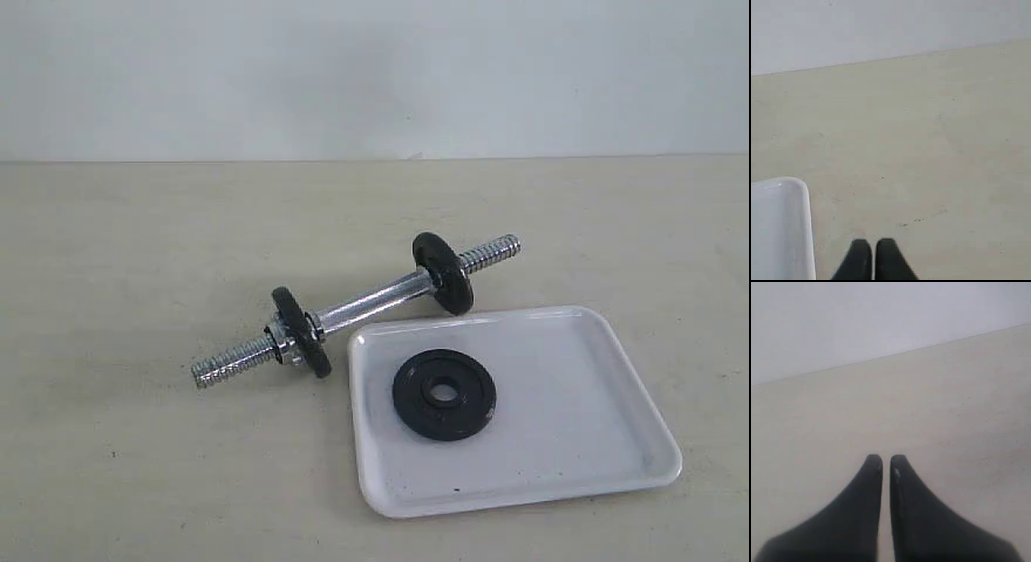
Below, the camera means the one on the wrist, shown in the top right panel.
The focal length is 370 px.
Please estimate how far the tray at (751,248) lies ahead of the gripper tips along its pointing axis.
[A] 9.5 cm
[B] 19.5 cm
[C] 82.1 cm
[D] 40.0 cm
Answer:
B
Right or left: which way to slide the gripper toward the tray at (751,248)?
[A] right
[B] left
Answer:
B
